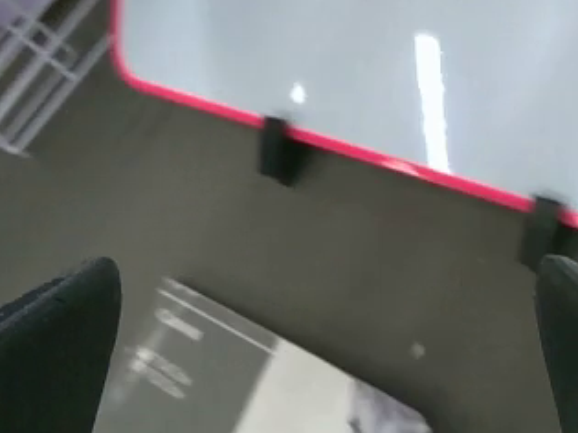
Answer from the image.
is the spot at pixel <72, 11> further away than 30 centimetres from cam
Reply YES or NO.
=> YES
is the spot at pixel <485, 349> further away than 20 centimetres from cam
Reply YES or NO.
=> YES
is the spot at pixel <283, 292> further away than 72 centimetres from cam
Reply YES or NO.
=> NO
is the spot at pixel <268, 208> further away than 20 centimetres from cam
Reply YES or NO.
=> YES
